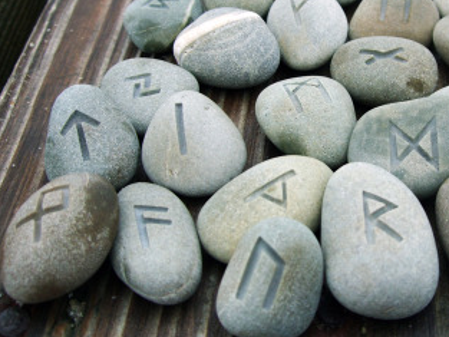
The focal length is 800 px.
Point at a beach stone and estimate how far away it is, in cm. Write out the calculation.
Location: (377, 244)
Endpoints: (350, 164), (400, 317)
Span in pixels = √((400 - 350)² + (317 - 164)²) = 161 px
True span ≈ 3.0 cm
Depth = focal length · true span / span in pixels = 800 · 3.0 / 161 = 14.9 cm
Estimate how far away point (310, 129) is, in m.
0.175
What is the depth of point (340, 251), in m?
0.150
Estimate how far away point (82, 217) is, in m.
0.149
